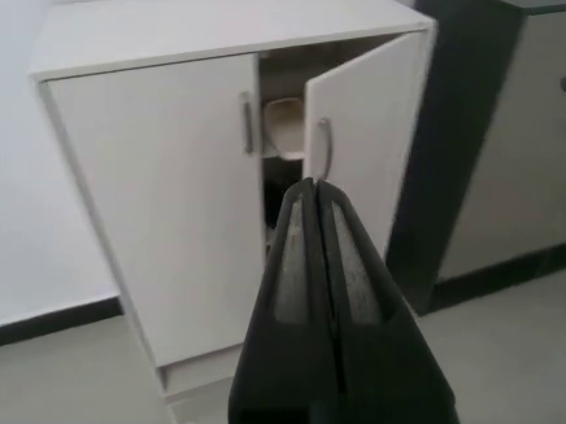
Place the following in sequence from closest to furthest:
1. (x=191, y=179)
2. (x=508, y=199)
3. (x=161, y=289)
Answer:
(x=191, y=179)
(x=161, y=289)
(x=508, y=199)

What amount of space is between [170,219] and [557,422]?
847mm

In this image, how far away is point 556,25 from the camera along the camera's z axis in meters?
0.612

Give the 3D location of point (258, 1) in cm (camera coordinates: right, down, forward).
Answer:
(-3.2, -28.0, 56.9)

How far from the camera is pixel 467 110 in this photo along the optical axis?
0.697 meters

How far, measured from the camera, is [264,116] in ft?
2.249

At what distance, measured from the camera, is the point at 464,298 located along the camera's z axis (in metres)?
1.024

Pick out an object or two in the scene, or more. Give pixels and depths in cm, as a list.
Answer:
- slipper [284,126]: 65.8 cm

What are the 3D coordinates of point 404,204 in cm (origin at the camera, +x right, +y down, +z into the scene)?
(25.8, -1.7, 91.8)

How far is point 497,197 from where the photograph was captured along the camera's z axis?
82.8 centimetres

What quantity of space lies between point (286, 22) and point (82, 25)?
24.1 centimetres

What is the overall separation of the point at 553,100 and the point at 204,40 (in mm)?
596

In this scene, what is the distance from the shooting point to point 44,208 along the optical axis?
30.02 inches

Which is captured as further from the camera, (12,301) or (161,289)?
(12,301)

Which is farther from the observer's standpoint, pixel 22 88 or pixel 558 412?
pixel 558 412

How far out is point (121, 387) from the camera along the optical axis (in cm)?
87.7

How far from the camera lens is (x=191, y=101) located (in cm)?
47.0

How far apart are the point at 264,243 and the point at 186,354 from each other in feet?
0.942
